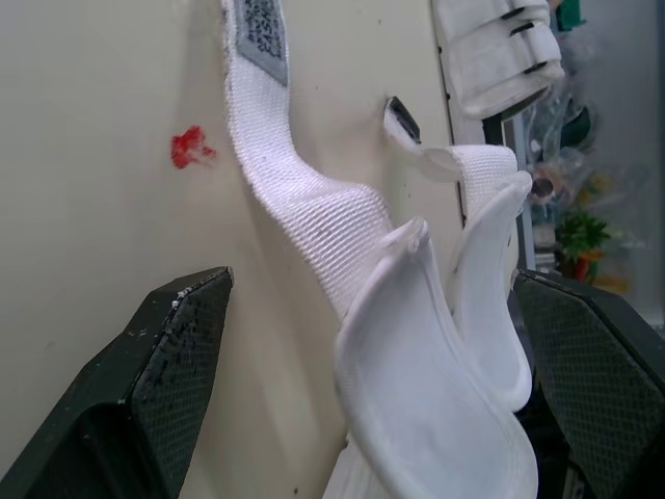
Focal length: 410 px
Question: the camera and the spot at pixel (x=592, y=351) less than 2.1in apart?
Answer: No

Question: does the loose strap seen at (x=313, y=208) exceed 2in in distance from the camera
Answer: Yes

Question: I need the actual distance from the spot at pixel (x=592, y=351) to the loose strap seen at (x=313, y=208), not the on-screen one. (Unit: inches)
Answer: 2.3in

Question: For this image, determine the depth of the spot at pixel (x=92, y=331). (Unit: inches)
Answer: 2.7in

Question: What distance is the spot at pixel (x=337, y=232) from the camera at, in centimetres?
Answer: 8.3cm

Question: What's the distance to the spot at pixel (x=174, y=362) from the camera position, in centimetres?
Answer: 6.9cm

